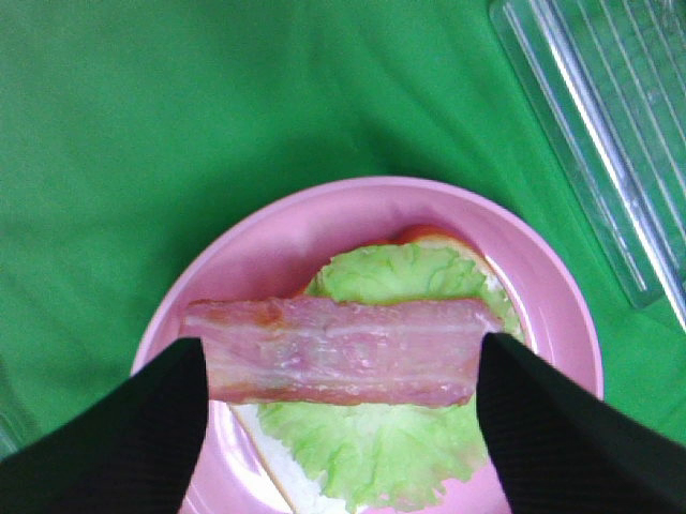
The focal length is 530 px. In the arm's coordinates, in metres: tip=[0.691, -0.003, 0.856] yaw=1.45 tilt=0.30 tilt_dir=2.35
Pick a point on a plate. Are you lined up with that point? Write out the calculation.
Plate: pixel (272, 252)
Spot straight below the gripper: (285, 269)
Offset right in the picture: about -0.006 m
Offset up in the picture: about 0.008 m
Picture right, in the arm's axes = (cos(yaw), sin(yaw)) = (cos(1.45), sin(1.45)) = (0.121, 0.993)
Picture up, in the arm's axes = (-sin(yaw), cos(yaw)) = (-0.993, 0.121)
Move = offset right * picture right + offset up * picture up = -0.006 * (0.121, 0.993) + 0.008 * (-0.993, 0.121) = (-0.009, -0.005) m
Goal = tip + move = (0.691, -0.003) + (-0.009, -0.005) = (0.682, -0.008) m
Distance to move = sqrt((-0.009)^2 + (-0.005)^2) = 0.010 m
Lined up (within 0.02 m)? 0.010 < 0.02, so yes
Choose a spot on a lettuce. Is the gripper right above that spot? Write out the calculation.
Lettuce: pixel (375, 455)
Spot straight below the gripper: (285, 269)
Offset right in the picture: about 0.039 m
Offset up in the picture: about -0.081 m
Picture right, in the arm's axes = (cos(yaw), sin(yaw)) = (cos(1.45), sin(1.45)) = (0.121, 0.993)
Picture up, in the arm's axes = (-sin(yaw), cos(yaw)) = (-0.993, 0.121)
Move = offset right * picture right + offset up * picture up = 0.039 * (0.121, 0.993) + (-0.081) * (-0.993, 0.121) = (0.085, 0.029) m
Goal = tip + move = (0.691, -0.003) + (0.085, 0.029) = (0.776, 0.026) m
Distance to move = sqrt(0.085^2 + 0.029^2) = 0.090 m
Lined up (within 0.02 m)? 0.090 >= 0.02, so no
